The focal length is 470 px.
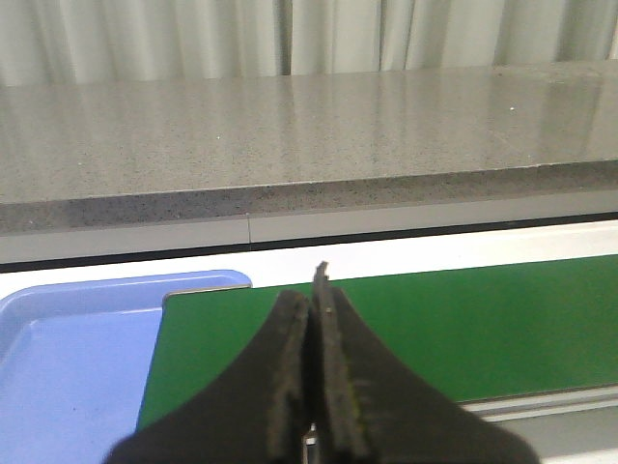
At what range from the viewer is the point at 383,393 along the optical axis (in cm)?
6.9

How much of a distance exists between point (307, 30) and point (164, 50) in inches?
13.33

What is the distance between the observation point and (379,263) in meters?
0.591

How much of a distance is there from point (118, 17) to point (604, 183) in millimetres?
1010

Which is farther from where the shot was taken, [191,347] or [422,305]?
[422,305]

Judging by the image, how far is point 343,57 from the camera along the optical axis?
116.3 centimetres

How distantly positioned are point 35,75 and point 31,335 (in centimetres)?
81.9

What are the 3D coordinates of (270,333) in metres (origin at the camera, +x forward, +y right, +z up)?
(0.090, -0.007, -0.023)

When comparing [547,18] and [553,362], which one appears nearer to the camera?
[553,362]

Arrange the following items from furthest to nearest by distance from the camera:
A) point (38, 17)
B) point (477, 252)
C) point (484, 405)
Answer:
point (38, 17), point (477, 252), point (484, 405)

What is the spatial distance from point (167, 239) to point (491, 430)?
58.0cm

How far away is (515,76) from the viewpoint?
43.10 inches

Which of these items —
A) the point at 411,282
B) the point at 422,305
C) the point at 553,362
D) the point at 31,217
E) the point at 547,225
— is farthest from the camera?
the point at 547,225

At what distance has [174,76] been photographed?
3.781 ft

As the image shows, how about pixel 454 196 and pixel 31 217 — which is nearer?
pixel 31 217

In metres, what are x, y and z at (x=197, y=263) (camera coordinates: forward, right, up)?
(0.594, -0.141, -0.066)

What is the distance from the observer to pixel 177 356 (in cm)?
36.2

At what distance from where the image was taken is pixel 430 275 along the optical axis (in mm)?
448

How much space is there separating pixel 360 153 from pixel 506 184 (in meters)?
0.199

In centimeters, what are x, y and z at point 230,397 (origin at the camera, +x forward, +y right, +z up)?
(6.9, -1.1, -2.7)

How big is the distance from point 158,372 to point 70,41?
0.948 metres

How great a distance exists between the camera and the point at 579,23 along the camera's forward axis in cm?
121.0

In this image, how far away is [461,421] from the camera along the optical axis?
0.204ft
